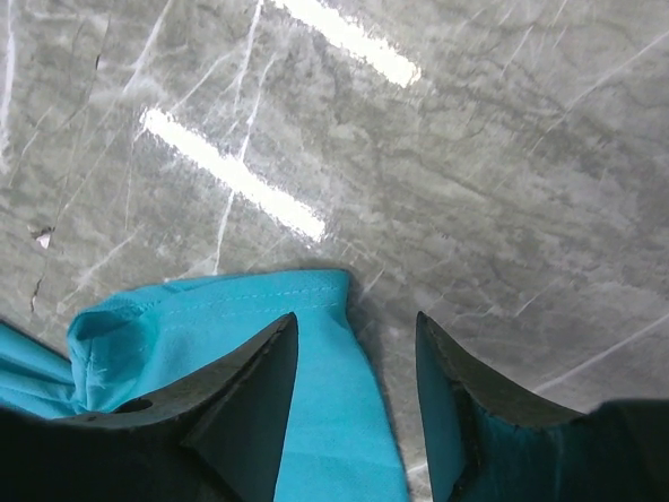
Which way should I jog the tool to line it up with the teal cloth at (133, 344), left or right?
left
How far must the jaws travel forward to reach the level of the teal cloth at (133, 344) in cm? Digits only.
2.2
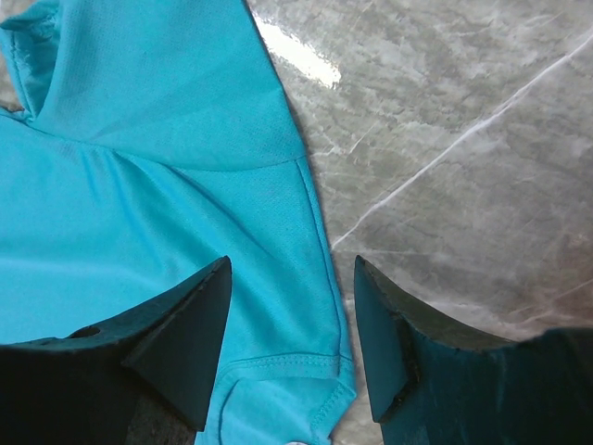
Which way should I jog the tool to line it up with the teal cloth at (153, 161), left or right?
left
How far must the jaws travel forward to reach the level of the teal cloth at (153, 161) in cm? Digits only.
7.8
